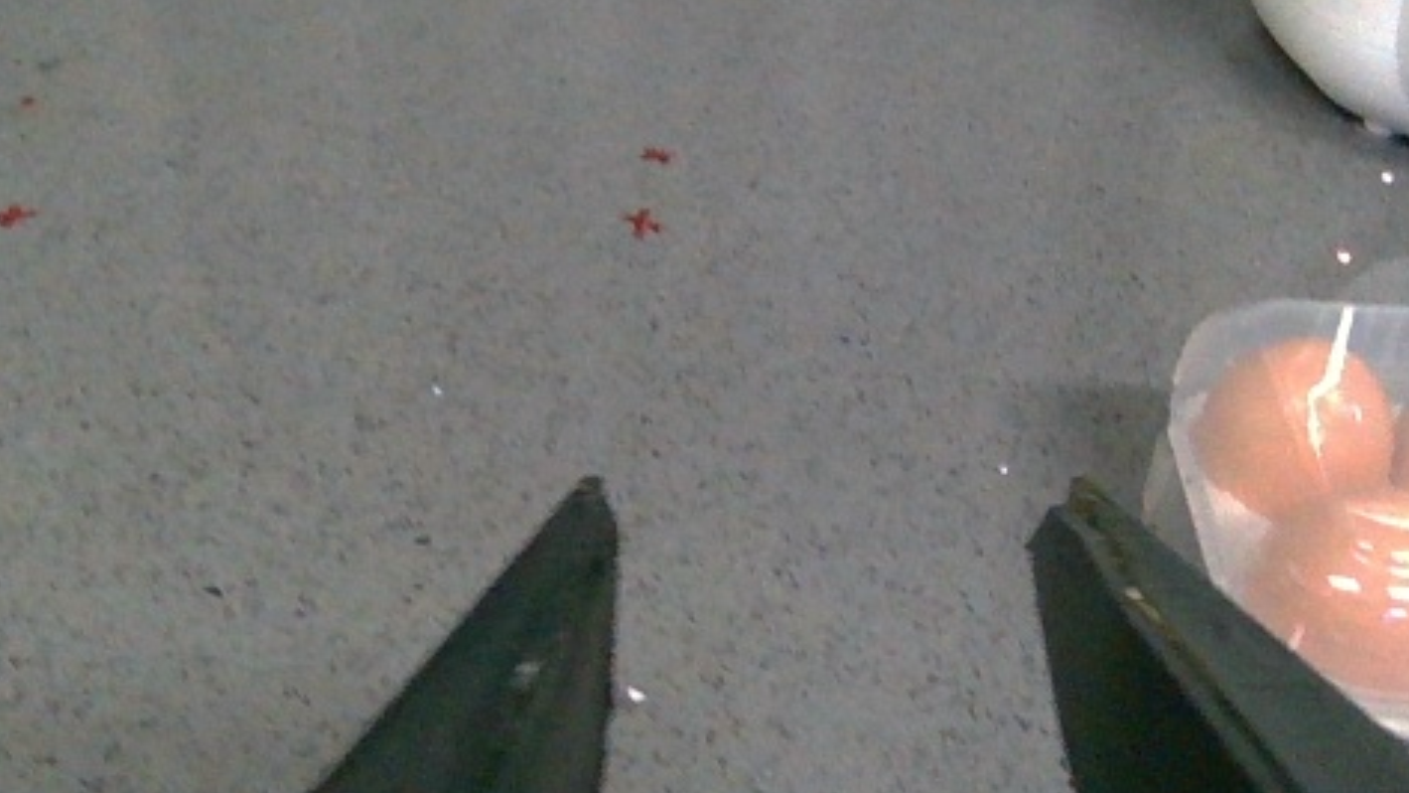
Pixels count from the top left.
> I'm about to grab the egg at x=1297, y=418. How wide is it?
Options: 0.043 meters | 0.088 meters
0.043 meters
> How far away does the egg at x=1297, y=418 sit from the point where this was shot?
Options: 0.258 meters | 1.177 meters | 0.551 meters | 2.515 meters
0.258 meters
